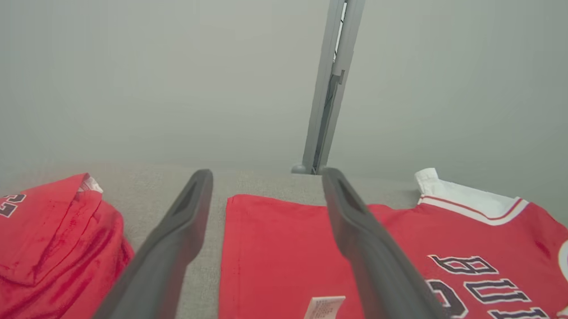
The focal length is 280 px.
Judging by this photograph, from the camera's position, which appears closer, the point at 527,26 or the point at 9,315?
the point at 9,315

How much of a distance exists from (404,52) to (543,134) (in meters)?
0.47

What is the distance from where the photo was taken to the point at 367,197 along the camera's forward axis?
417 millimetres

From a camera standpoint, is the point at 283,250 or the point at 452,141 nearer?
the point at 283,250

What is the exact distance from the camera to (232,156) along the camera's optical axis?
2.393ft

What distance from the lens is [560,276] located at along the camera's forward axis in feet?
0.99

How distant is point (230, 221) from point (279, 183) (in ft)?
0.41

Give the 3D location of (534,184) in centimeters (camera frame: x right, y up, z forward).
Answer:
(72.3, -7.3, 82.4)

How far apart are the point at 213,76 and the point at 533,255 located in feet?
2.02

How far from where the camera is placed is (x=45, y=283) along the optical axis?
19.7 cm

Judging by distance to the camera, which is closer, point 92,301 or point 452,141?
point 92,301

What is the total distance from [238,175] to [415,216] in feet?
0.83

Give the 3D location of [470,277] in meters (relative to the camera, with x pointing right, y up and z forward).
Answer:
(0.184, -0.117, 0.289)

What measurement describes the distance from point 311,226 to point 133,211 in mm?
210

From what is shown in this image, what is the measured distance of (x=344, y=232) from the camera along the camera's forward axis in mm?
85

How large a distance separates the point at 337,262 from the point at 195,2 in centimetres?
55.6

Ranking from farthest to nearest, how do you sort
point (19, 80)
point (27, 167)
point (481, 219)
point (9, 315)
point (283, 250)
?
point (27, 167), point (19, 80), point (481, 219), point (283, 250), point (9, 315)

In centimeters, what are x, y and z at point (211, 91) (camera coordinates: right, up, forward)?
(-17.0, 16.0, 64.2)

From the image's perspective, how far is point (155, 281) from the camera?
0.06 m

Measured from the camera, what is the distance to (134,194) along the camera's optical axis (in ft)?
1.17

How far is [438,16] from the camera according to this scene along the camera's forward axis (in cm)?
60.3

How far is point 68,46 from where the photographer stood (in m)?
0.57

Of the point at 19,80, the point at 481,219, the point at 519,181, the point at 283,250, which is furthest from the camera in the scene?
the point at 519,181
